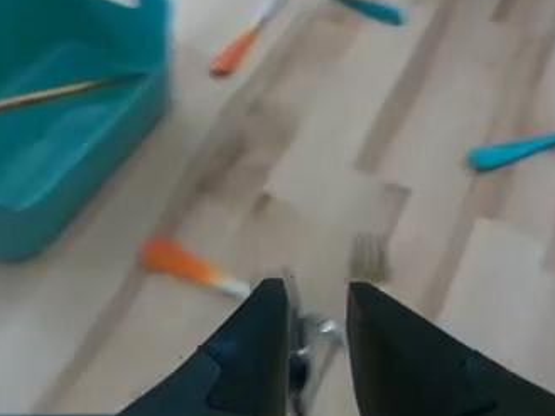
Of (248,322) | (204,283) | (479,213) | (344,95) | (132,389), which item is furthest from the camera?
(344,95)

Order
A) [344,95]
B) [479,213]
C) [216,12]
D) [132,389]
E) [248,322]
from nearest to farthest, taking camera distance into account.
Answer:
1. [248,322]
2. [132,389]
3. [479,213]
4. [344,95]
5. [216,12]

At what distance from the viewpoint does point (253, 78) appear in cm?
41.7

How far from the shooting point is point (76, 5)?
1.321ft

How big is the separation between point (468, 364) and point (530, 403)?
0.010 meters

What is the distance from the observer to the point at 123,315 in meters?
0.317

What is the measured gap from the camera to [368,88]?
0.410m

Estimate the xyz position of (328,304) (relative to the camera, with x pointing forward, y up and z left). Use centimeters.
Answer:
(31.9, -5.6, -2.9)

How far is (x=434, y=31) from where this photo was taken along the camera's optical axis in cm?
44.1

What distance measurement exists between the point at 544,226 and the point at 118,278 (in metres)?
0.266

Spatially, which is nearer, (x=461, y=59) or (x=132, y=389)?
(x=132, y=389)

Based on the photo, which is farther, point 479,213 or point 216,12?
point 216,12

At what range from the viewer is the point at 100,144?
333mm

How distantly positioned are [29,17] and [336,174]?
0.256 meters

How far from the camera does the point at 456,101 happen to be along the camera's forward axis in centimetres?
40.1

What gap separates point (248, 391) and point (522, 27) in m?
0.459

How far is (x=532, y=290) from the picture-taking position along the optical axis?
322 mm

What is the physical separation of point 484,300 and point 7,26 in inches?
14.80

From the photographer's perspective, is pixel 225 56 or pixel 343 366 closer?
pixel 343 366

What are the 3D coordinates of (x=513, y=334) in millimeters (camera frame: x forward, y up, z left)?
(308, -71, -133)

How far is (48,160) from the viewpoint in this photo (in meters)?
0.375

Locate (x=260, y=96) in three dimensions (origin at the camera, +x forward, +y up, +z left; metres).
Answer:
(0.406, 0.083, 0.013)

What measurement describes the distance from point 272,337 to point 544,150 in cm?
35.4
